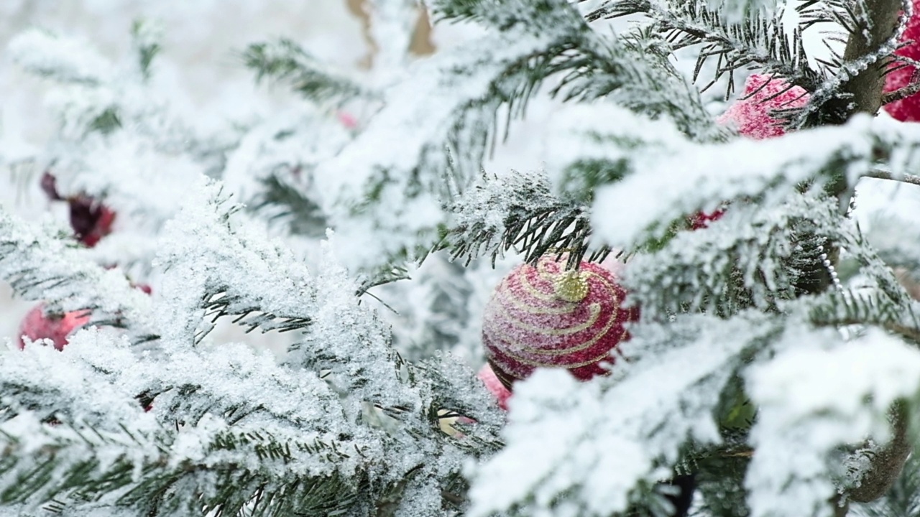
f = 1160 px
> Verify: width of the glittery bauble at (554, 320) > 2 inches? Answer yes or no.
Yes
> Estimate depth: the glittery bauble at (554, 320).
26.2 inches
